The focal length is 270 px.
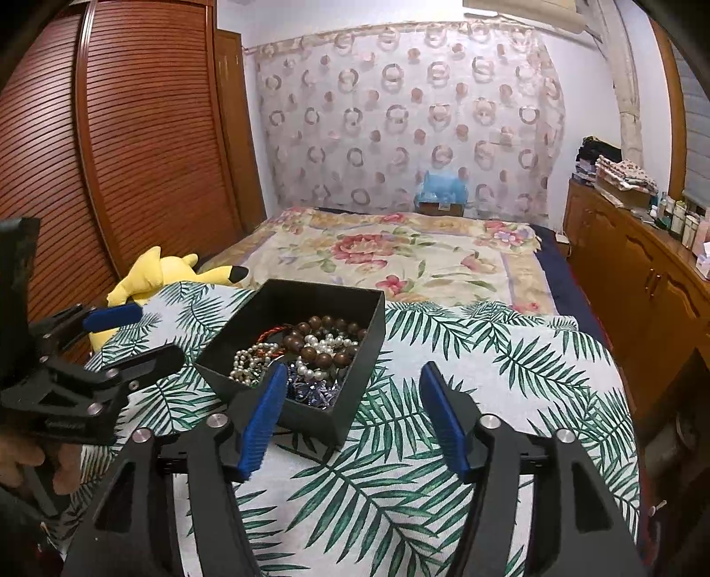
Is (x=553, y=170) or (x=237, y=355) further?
(x=553, y=170)

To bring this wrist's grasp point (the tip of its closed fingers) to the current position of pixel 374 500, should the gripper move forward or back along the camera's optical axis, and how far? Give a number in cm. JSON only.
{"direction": "forward", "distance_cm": 2.1}

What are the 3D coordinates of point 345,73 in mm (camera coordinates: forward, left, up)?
(1476, 60, 1627)

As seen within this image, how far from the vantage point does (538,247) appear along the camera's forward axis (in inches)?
39.25

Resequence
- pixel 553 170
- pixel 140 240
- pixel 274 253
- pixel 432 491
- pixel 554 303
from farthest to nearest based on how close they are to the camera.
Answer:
pixel 553 170 > pixel 274 253 > pixel 140 240 > pixel 554 303 > pixel 432 491

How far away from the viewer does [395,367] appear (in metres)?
0.246

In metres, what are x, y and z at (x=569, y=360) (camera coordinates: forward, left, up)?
(0.213, -0.224, -0.063)

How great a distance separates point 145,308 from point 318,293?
344 mm

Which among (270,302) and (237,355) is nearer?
(237,355)

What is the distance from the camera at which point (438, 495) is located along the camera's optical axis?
146 mm

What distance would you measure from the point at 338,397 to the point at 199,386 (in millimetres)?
174

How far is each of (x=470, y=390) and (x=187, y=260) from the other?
92.4 cm

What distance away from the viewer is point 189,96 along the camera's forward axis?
31.07 inches

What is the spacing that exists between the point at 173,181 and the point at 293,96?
137.0 centimetres

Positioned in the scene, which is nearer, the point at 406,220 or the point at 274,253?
the point at 274,253

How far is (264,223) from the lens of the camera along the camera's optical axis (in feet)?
4.655

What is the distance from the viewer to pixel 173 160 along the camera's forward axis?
0.841m

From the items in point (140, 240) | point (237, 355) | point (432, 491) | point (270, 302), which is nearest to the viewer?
point (432, 491)

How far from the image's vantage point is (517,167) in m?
1.496

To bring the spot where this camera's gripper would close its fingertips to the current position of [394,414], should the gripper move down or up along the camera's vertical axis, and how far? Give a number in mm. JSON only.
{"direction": "down", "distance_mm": 57}

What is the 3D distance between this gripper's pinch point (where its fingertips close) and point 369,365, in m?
0.103

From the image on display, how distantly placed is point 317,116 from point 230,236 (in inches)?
47.59

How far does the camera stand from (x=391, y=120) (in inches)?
63.89

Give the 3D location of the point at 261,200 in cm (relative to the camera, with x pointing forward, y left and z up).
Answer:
(224.7, 83.1, 88.5)

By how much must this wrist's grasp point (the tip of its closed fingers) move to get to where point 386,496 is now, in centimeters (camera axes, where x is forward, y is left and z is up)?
(2.2, -2.1, -9.9)

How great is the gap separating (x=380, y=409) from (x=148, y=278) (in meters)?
0.691

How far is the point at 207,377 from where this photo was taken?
19.6 centimetres
